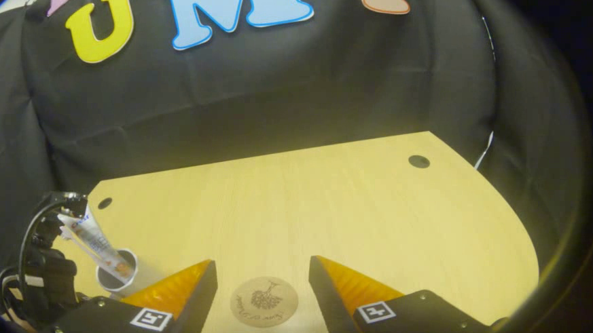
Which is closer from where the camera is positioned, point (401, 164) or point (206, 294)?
point (206, 294)

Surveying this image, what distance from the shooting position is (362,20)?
396mm

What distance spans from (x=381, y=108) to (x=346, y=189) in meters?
0.283

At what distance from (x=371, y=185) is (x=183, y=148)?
20.80 inches

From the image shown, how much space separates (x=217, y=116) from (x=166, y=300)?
1.776ft

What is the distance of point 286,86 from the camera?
500 millimetres

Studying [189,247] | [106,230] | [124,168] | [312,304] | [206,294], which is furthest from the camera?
[124,168]

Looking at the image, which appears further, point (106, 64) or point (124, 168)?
point (124, 168)

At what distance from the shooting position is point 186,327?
6.1 centimetres

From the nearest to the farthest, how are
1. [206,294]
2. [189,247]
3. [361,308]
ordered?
1. [361,308]
2. [206,294]
3. [189,247]

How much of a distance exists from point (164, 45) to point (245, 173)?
0.461 m

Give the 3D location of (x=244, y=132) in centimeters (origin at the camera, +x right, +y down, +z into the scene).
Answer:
(-14.0, -10.5, 57.1)

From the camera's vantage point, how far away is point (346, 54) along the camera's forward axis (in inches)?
17.78

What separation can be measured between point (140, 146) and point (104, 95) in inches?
9.46

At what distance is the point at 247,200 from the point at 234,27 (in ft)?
1.520

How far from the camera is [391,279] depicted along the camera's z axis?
0.801 feet

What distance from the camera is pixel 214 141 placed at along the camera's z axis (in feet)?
1.916

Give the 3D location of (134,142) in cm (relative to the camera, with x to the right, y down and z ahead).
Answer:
(-51.9, -9.4, 55.8)

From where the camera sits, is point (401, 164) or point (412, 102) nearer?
point (401, 164)

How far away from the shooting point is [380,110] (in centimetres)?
54.5

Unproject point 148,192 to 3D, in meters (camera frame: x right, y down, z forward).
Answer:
(-0.398, 0.081, 0.488)

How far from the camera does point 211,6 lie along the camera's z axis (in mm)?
366

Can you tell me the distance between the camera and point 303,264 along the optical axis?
0.290 metres
